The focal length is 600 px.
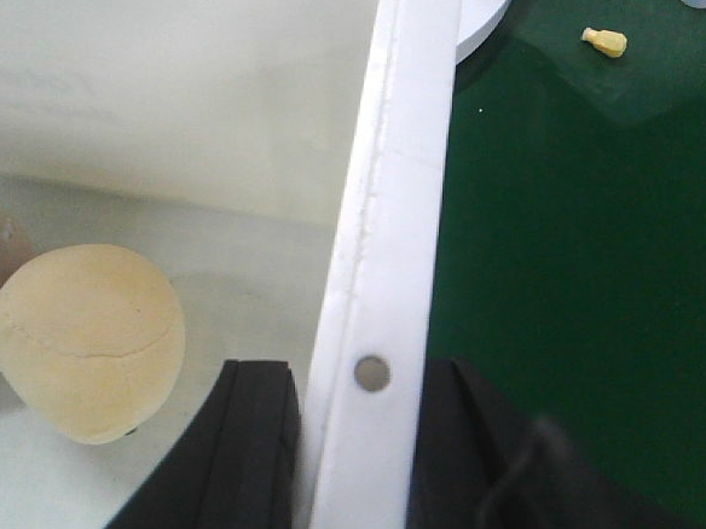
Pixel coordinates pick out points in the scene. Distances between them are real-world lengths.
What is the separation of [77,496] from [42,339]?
9.6 centimetres

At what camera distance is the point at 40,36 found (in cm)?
22.8

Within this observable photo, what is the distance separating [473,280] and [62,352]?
10.52 inches

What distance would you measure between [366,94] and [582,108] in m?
0.426

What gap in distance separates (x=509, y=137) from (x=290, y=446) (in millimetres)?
421

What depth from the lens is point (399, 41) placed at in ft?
0.364

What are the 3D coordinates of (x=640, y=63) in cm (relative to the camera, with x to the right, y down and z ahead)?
(24.0, -16.9, 50.3)

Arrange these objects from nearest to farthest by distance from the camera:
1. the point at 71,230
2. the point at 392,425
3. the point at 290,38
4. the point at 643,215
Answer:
1. the point at 392,425
2. the point at 290,38
3. the point at 71,230
4. the point at 643,215

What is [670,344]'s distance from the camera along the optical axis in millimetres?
400

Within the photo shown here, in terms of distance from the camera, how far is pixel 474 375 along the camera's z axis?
9.5 centimetres

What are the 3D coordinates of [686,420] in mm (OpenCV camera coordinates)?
(207, 97, 382)

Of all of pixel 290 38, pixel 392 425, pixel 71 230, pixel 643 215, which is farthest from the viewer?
pixel 643 215

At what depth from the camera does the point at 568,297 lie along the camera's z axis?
1.346ft

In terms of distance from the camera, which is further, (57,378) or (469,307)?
(469,307)

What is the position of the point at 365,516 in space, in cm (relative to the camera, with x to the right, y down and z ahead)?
(0.2, 3.1, 7.4)

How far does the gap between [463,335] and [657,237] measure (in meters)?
0.166

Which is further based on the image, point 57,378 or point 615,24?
point 615,24

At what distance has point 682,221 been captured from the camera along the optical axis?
445 millimetres

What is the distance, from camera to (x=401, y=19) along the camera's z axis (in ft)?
0.372

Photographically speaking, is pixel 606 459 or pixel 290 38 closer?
pixel 290 38

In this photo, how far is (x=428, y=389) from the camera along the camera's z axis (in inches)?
3.54

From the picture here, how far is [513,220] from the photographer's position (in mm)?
439

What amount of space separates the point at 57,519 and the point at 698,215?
453 millimetres
